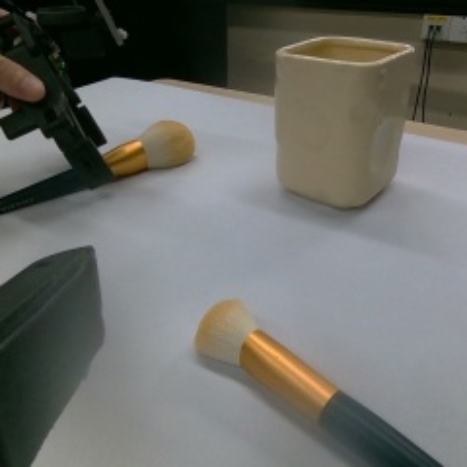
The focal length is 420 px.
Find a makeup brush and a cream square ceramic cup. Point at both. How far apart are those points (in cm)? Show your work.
Makeup brush: pixel (230, 339), depth: about 19.7 cm
Cream square ceramic cup: pixel (341, 84), depth: about 26.9 cm
Difference in the image plane: about 15.8 cm
Depth difference = 26.9 - 19.7 = 7.2 cm
Distance = sqrt(difference in the image plane^2 + depth difference^2) = sqrt(15.8^2 + 7.2^2) = 17.4 cm
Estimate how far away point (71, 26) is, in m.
0.305
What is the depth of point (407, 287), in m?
0.251
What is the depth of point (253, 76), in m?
1.782
